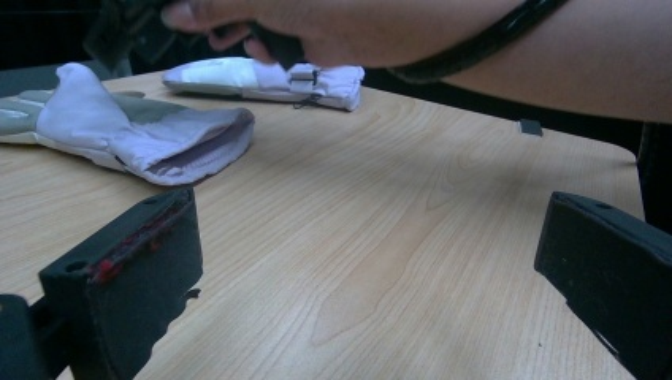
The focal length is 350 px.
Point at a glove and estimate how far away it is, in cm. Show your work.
Pixel: (238, 76)
Opposite edges: (165, 73), (358, 89)
Size in the image = sqrt((358 - 165)^2 + (89 - 73)^2) = 194 px
Actual size: about 23.2 cm
Depth = focal length * actual size / size in the image = 350 * 23.2 / 194 = 41.9 cm
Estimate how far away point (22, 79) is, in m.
1.28
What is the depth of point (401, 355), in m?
0.14
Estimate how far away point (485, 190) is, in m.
0.26
